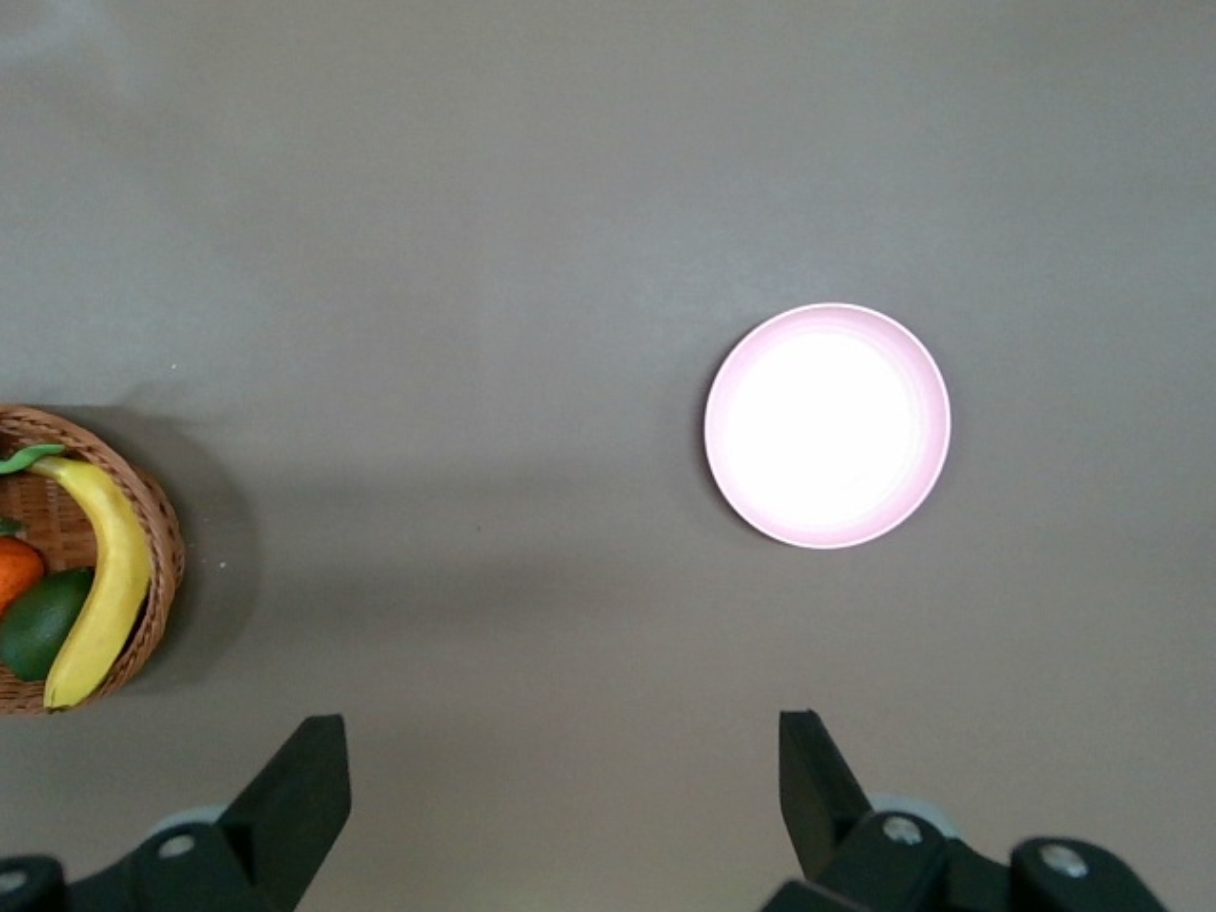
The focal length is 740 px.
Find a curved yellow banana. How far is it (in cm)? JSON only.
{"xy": [99, 635], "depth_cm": 55.5}
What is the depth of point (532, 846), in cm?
65.1
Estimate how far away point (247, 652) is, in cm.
63.4
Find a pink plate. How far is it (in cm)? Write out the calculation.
Location: (829, 403)
Opposite edges: (705, 425), (949, 425)
Apparent span = 949 - 705 = 244 px
Real span ≈ 19.4 cm
Depth = focal length · real span / apparent span = 740 · 19.4 / 244 = 58.8 cm
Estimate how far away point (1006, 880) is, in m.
0.099
